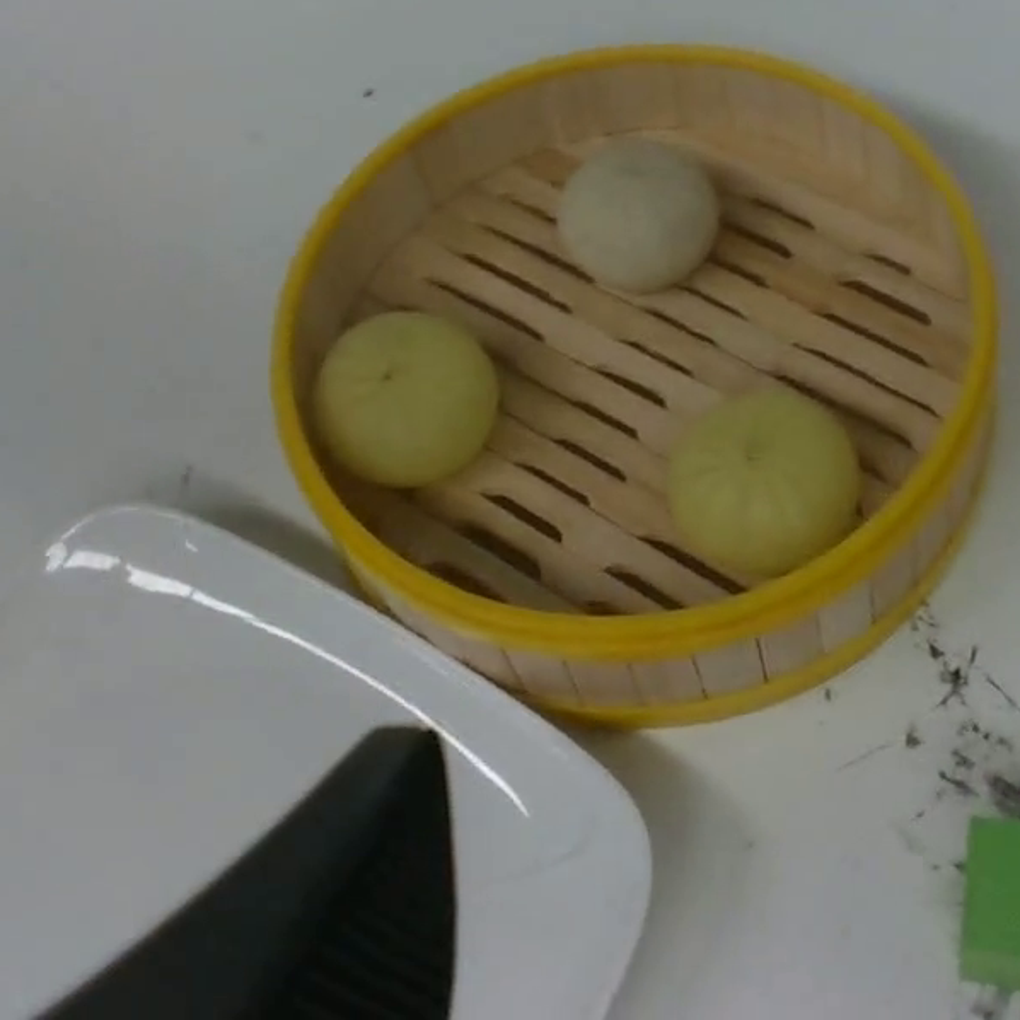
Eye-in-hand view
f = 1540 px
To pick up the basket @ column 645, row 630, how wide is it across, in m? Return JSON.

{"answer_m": 0.216}

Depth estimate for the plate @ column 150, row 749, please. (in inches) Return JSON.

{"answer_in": 18.6}

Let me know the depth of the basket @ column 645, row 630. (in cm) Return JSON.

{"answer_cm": 40.8}

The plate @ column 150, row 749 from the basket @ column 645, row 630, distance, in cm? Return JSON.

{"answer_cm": 17.2}

